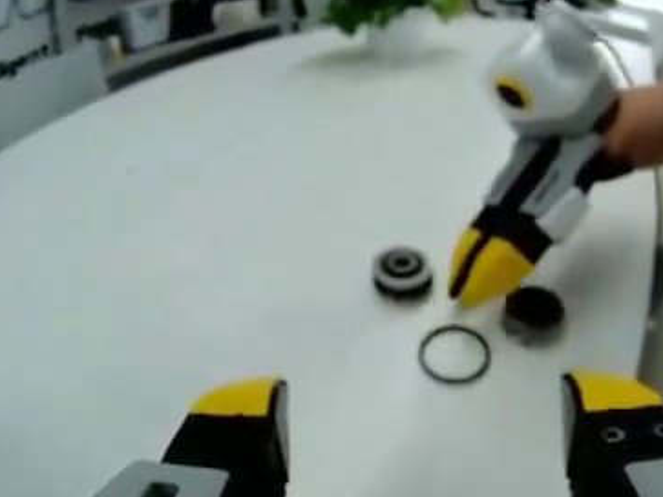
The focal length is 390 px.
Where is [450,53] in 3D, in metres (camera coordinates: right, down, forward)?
(0.273, -0.469, 0.820)

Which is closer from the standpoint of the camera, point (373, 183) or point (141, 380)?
point (141, 380)

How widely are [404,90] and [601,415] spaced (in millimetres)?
631

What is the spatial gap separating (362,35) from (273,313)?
42.33 inches

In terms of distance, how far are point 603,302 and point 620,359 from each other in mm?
52

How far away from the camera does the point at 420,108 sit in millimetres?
547

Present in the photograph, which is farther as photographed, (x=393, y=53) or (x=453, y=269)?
(x=393, y=53)

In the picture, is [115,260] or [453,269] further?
[115,260]

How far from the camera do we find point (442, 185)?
1.228ft

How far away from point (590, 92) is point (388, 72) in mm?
609

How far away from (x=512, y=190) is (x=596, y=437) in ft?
0.674

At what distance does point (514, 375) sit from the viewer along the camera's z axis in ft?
0.680

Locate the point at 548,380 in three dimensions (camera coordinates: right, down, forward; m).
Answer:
(0.125, 0.085, 0.198)

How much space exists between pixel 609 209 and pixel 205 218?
1.323ft

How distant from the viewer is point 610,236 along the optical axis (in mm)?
281

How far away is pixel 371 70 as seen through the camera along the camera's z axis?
0.735 m

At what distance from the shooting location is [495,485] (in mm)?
160

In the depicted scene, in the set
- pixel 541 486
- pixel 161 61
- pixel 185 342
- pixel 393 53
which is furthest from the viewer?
pixel 161 61

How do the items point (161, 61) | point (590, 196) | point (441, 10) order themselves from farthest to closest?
1. point (161, 61)
2. point (441, 10)
3. point (590, 196)

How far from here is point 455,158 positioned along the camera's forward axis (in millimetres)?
417

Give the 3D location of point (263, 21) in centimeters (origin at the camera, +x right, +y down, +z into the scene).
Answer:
(-50.8, -143.6, 219.4)

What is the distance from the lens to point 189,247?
342 mm

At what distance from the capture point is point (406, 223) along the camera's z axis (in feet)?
1.097
